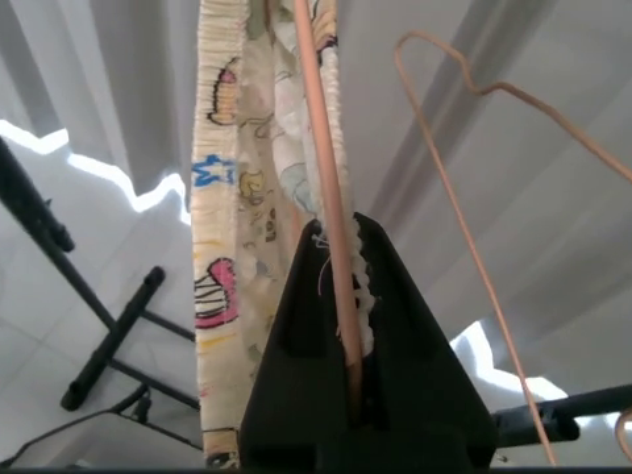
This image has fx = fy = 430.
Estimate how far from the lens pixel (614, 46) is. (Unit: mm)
Around 488 millimeters.
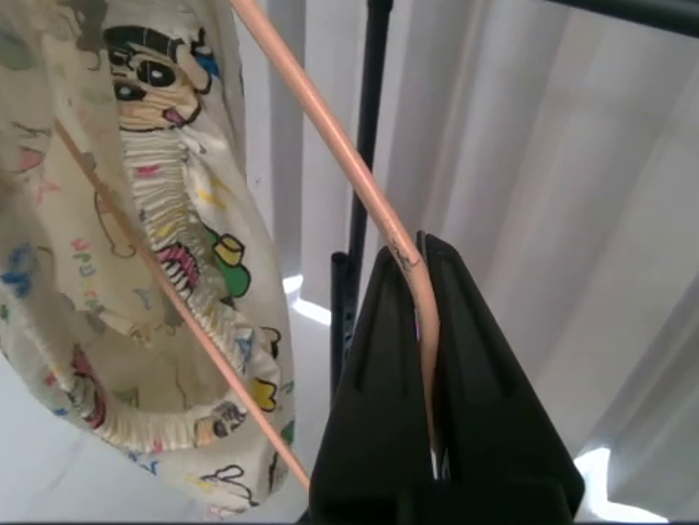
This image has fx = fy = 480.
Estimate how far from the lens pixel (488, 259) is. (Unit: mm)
Around 1017 millimeters.
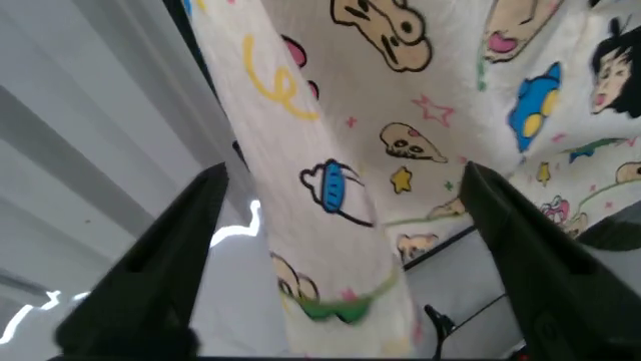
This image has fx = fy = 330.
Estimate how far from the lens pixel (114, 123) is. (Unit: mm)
Around 854 millimeters.
